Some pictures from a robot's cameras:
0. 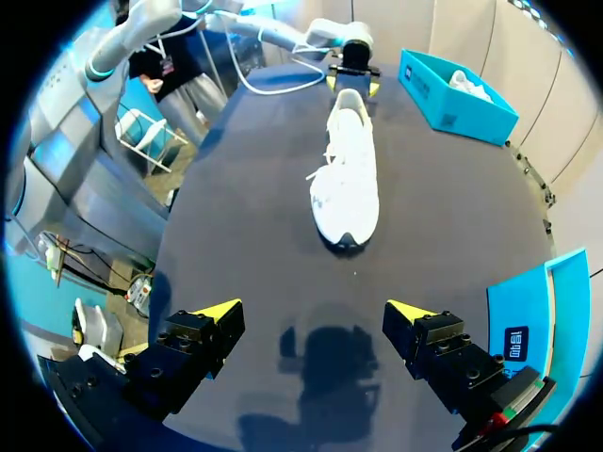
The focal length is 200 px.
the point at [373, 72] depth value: 361 mm
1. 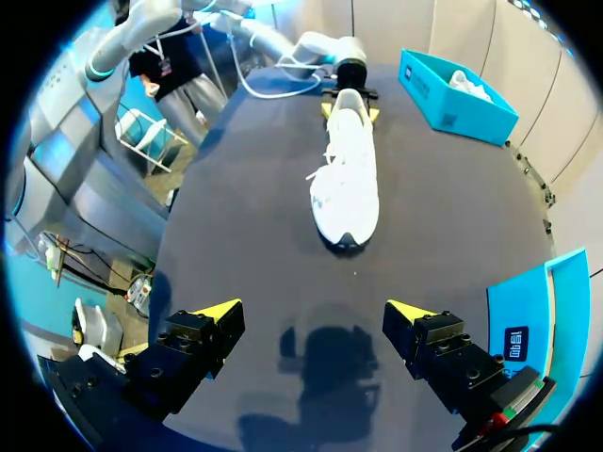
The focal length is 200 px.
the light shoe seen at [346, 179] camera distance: 257 mm
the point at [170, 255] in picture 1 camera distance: 324 mm
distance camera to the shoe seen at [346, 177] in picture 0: 259 mm
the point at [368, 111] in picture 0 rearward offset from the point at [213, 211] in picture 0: 94 mm
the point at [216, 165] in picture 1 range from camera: 411 mm
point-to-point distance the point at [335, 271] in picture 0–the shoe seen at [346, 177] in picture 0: 136 mm
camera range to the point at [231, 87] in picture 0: 1653 mm
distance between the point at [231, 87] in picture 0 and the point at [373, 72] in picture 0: 2075 mm
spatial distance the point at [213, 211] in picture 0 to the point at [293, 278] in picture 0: 213 mm
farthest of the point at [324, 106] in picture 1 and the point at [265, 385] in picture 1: the point at [324, 106] in picture 1
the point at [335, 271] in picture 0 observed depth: 288 mm
